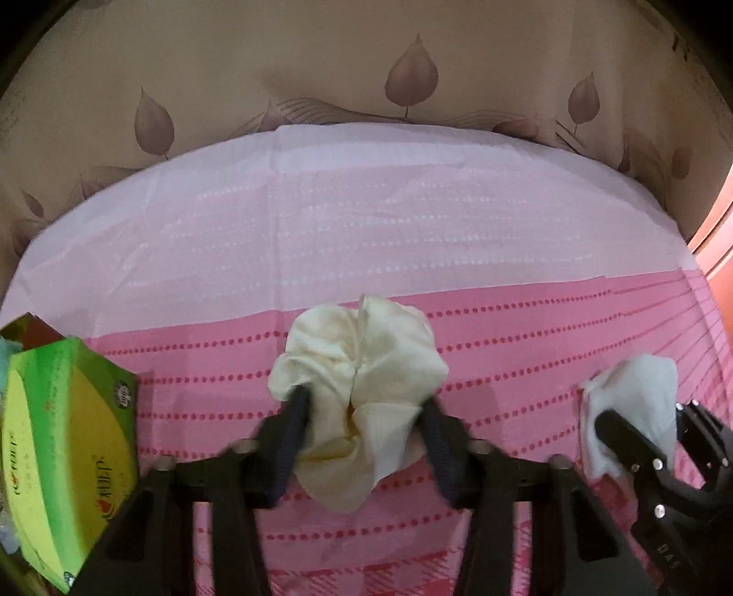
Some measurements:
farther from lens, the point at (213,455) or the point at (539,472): The point at (213,455).
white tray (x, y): No white tray in view.
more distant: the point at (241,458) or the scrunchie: The scrunchie.
